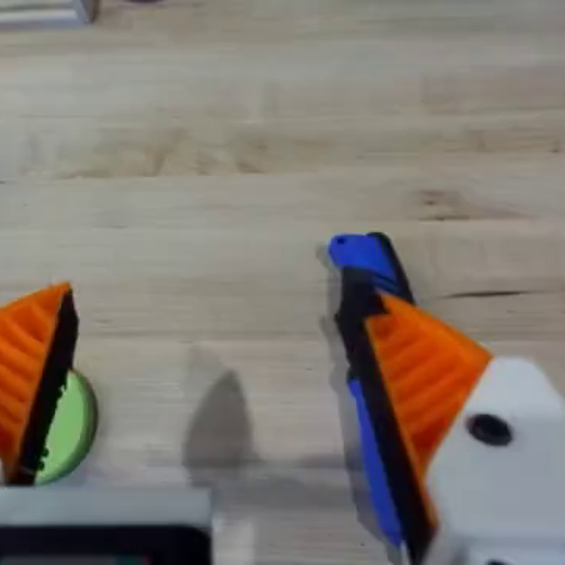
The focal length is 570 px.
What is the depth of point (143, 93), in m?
0.501
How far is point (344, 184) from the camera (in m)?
0.449
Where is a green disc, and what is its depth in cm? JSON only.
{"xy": [72, 426], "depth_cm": 39.4}
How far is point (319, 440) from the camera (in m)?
0.390
